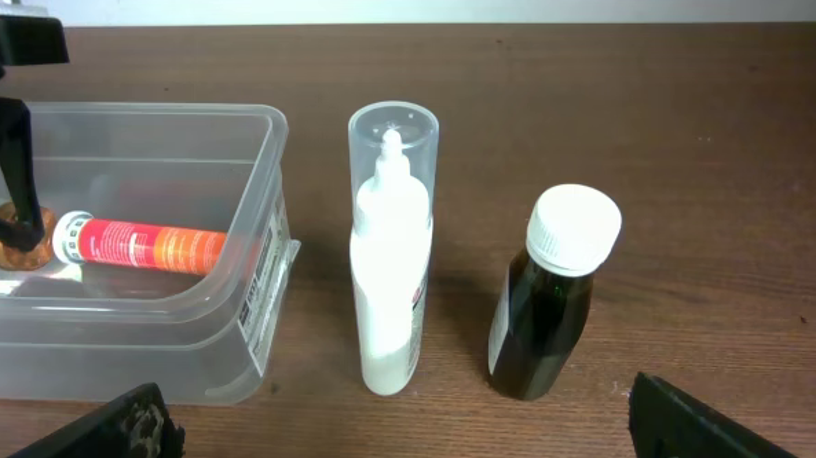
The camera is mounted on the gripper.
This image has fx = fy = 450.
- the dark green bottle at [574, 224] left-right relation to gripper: Right
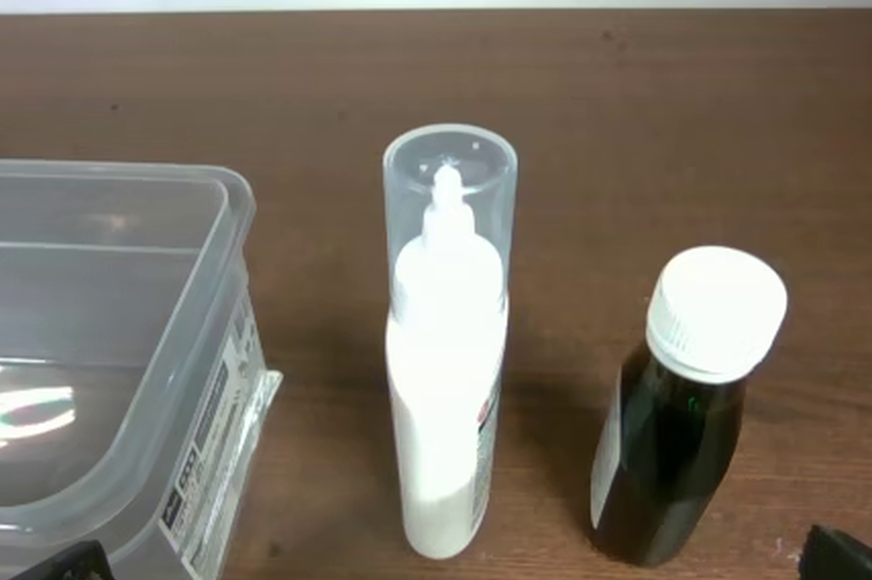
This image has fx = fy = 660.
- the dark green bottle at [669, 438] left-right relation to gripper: Right
